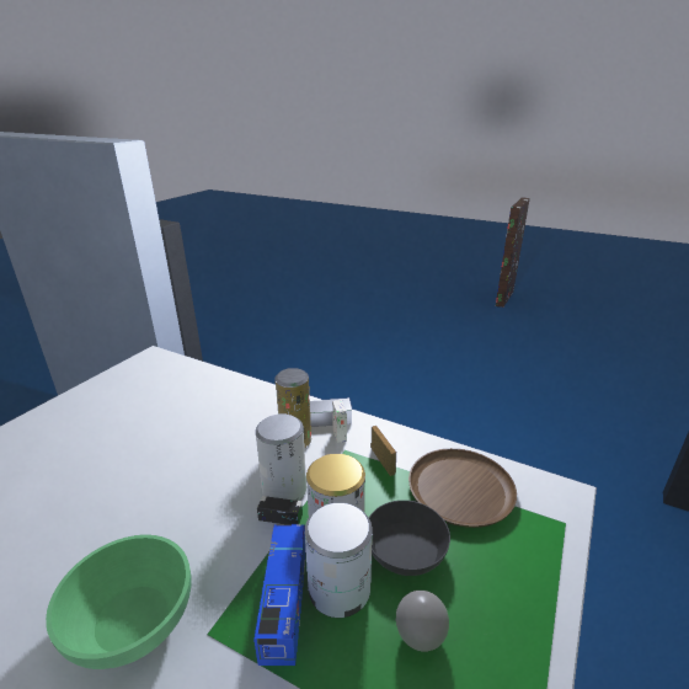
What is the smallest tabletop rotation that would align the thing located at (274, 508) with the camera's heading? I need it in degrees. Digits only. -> 80
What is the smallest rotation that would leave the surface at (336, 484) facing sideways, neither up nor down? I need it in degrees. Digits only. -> 89
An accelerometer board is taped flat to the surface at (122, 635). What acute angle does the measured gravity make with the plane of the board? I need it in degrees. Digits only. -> 90
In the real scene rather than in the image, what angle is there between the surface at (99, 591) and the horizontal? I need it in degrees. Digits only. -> 45
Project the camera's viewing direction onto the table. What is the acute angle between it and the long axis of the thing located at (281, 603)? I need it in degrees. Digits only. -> 1
